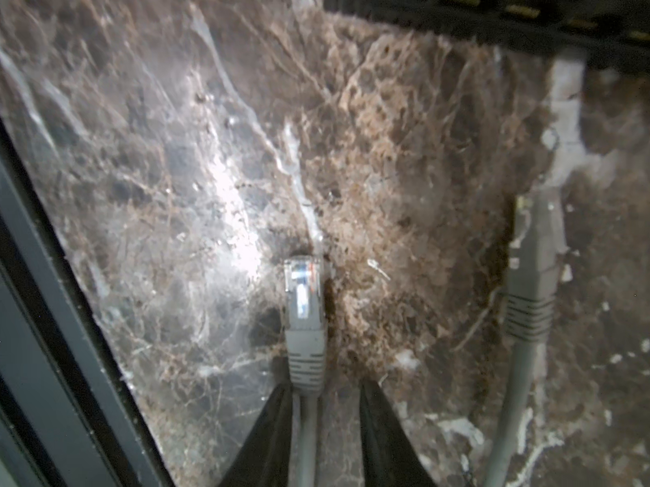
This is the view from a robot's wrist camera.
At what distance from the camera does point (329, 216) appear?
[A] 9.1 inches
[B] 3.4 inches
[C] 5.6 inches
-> B
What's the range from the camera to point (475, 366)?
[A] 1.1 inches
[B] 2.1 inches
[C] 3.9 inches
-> C
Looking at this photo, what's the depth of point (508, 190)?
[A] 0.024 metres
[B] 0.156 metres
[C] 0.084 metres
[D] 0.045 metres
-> C
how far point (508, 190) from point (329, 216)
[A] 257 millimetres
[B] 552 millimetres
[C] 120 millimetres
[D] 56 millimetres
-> D
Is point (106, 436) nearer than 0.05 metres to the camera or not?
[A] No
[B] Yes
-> A
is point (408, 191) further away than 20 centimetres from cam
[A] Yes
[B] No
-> B
